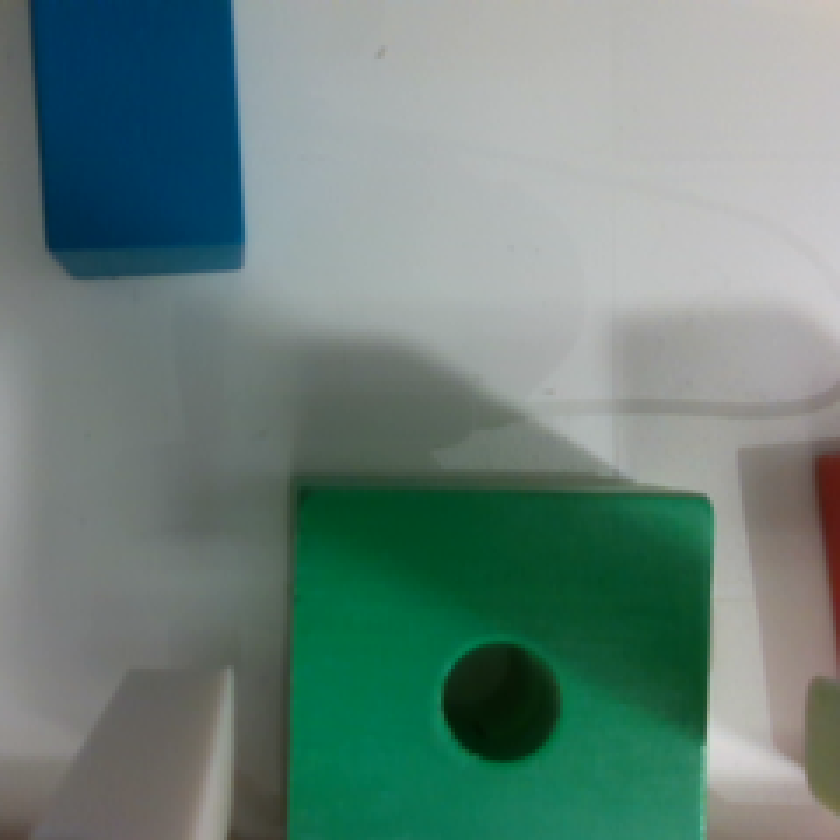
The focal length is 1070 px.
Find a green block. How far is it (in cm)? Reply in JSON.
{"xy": [568, 698], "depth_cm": 15.4}
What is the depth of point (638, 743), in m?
0.15
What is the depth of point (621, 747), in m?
0.15
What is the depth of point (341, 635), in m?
0.15
